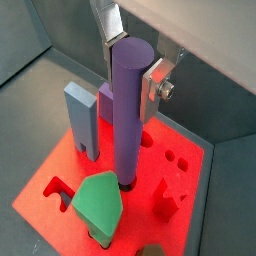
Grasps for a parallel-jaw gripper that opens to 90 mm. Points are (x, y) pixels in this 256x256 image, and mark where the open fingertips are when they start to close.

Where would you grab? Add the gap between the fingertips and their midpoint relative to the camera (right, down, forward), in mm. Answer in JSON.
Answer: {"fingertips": [[66, 211], [129, 206]], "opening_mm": 64, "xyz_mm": [-27, 62, 159]}

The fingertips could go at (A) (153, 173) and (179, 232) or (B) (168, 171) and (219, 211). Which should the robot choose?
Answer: A

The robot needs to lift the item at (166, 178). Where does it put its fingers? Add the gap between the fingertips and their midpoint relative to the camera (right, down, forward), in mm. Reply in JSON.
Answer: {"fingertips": [[152, 178], [182, 218]], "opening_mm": 56, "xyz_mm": [60, 75, 224]}

